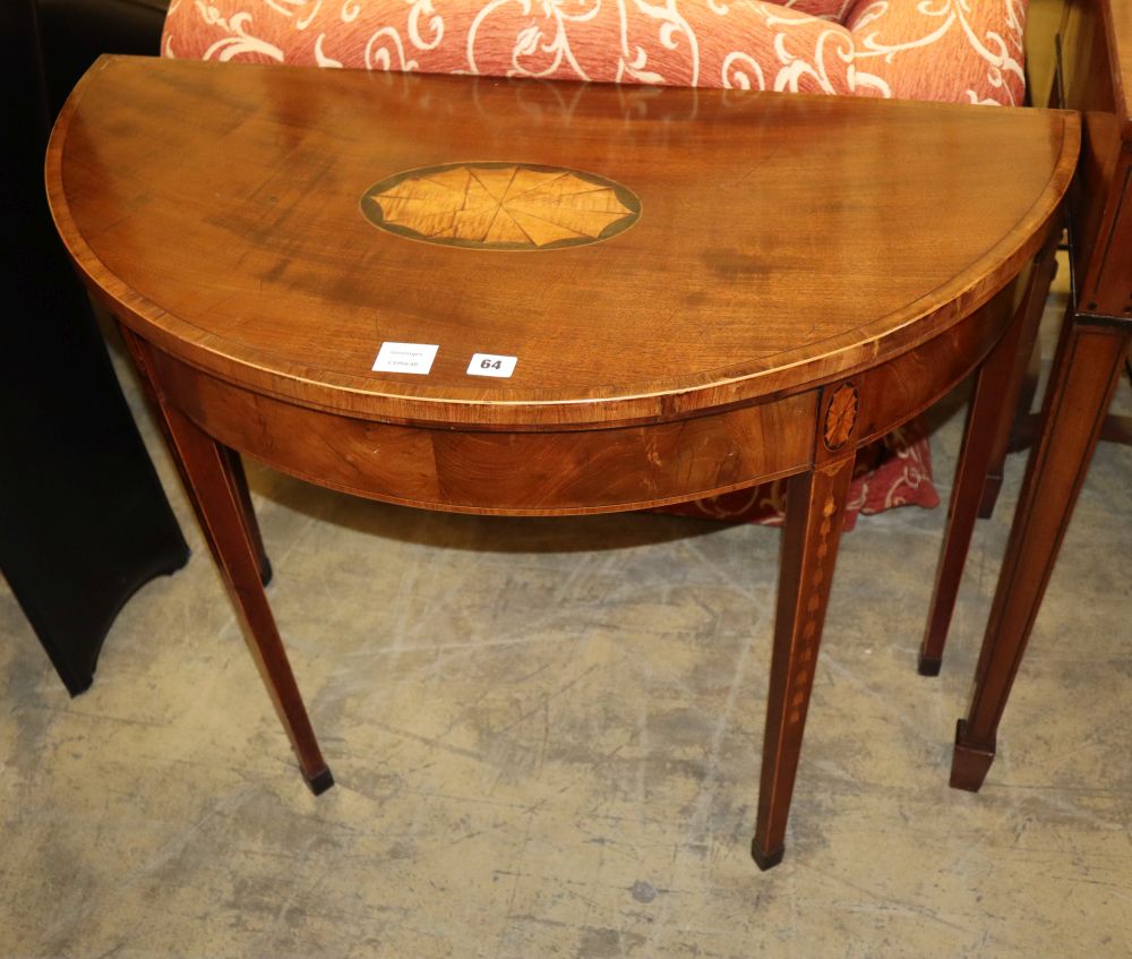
<question>I want to know how far the oval fan inlay medallion is from the camera.</question>
<answer>Approx. 1.58 meters.</answer>
<question>Measure the demilune card table at (554, 302) to the oval fan inlay medallion at (502, 206), straight line.</question>
<answer>Approx. 0.18 meters.</answer>
<question>How far does the demilune card table at (554, 302) lie from the point of view of this shot?</question>
<answer>Approx. 1.43 meters.</answer>
